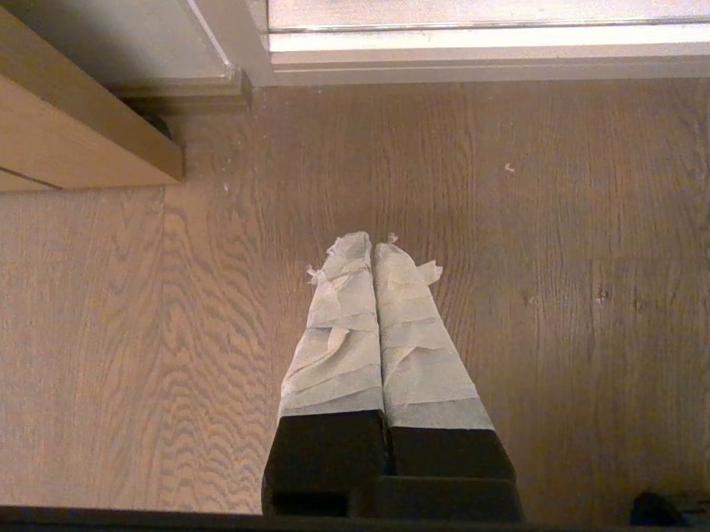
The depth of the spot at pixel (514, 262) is 582 millimeters.
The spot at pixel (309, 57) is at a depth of 535 millimeters.
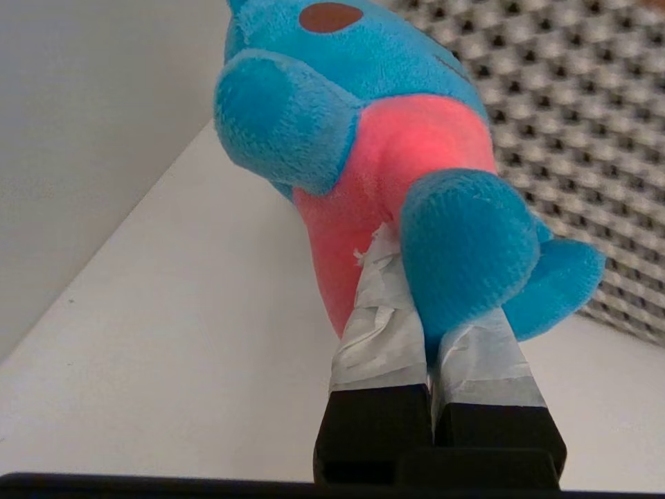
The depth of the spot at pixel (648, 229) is 313 millimeters.
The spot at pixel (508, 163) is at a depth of 313 millimeters.
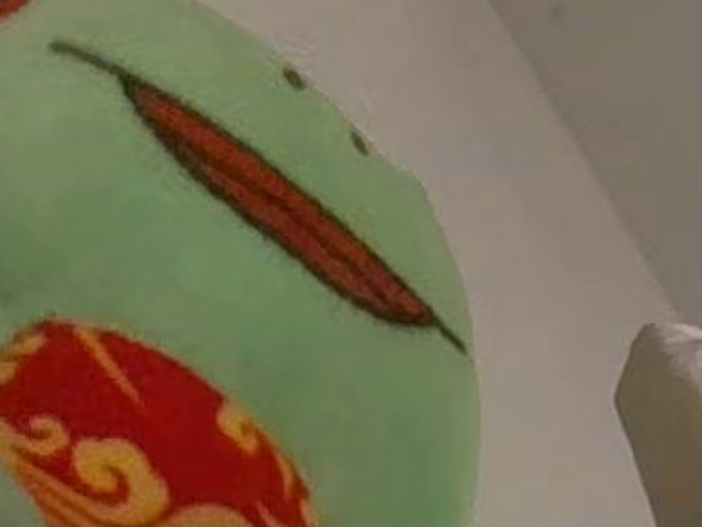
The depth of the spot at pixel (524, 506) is 316 millimeters.
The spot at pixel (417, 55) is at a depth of 500 millimeters.
